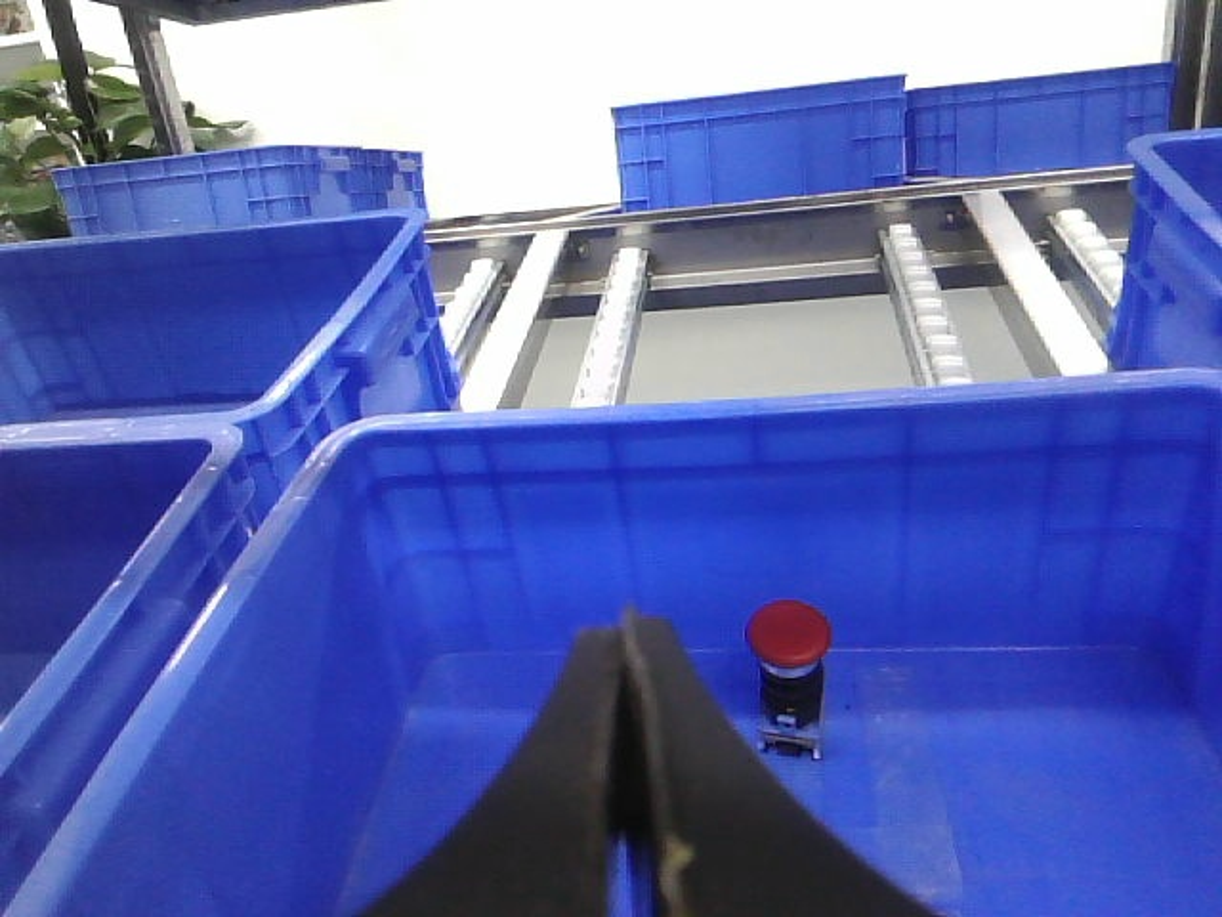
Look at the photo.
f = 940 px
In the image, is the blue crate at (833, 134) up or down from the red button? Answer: up
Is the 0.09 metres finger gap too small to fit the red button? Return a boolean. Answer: false
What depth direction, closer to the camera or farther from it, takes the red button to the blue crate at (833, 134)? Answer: farther
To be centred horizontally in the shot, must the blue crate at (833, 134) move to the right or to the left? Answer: left
